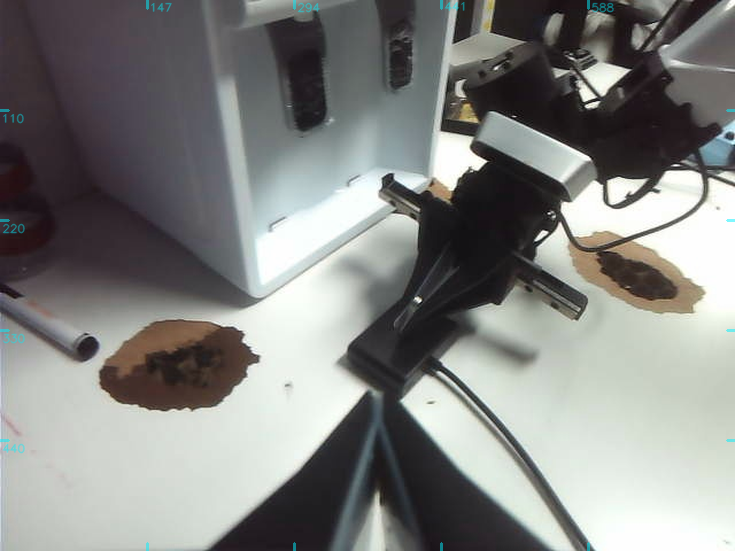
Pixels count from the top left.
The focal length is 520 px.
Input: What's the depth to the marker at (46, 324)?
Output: 404 mm
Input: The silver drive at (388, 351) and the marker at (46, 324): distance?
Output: 267 mm
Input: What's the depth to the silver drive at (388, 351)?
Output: 368 mm
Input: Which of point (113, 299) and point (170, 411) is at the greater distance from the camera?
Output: Point (113, 299)
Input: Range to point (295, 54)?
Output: 339 mm
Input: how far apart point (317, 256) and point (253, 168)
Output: 93 mm
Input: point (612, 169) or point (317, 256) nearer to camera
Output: Point (612, 169)
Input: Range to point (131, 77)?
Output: 361 mm
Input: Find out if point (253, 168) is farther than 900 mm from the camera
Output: No
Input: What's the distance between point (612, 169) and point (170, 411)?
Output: 355 mm
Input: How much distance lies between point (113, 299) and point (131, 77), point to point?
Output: 182 mm
